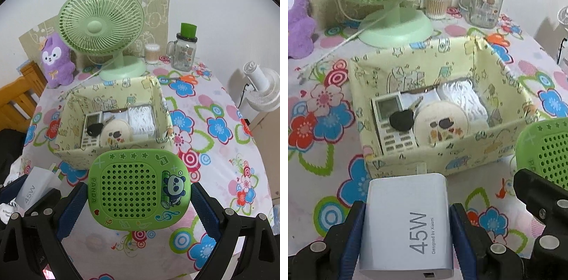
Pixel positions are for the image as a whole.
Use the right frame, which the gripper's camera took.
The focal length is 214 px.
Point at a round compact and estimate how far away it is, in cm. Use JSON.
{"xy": [442, 126], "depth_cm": 26.6}
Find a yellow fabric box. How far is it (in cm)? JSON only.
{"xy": [473, 148], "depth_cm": 20.9}
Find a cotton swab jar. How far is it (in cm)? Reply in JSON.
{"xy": [436, 2], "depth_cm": 41.9}
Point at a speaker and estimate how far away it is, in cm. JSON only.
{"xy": [562, 160], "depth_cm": 11.7}
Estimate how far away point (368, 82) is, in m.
0.285
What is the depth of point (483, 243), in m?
0.079
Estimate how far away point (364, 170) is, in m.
0.284
